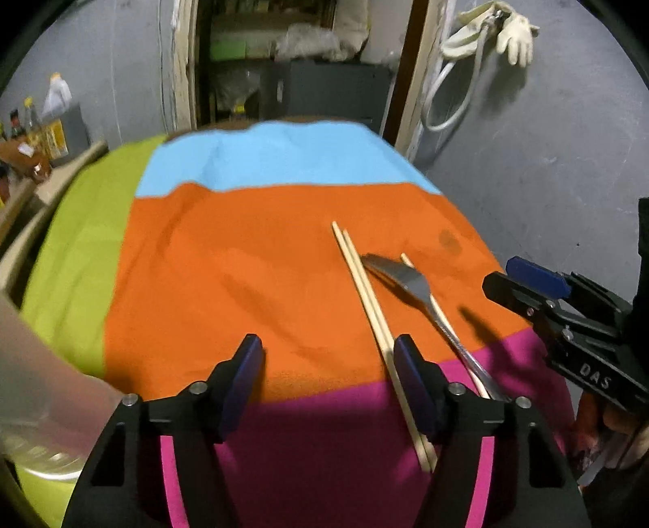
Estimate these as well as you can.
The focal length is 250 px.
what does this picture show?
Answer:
a black gripper is reaching over a colorful striped cloth with wooden chopsticks and a metal fork lying on it.
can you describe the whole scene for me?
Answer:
a surface covered with a cloth in green, blue, orange and magenta bands holds some wooden chopsticks and a metal fork, with black gripper fingers in the foreground. a translucent plastic container sits at the left edge, with some bottles behind it. in the background there's a gray wall with pale gloves hanging on it and a cluttered opening with shelves.
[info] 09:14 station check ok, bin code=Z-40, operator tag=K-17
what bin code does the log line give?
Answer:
the bin code is Z-40.
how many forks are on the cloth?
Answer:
there is one fork.
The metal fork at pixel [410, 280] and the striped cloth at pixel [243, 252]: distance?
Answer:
119 mm
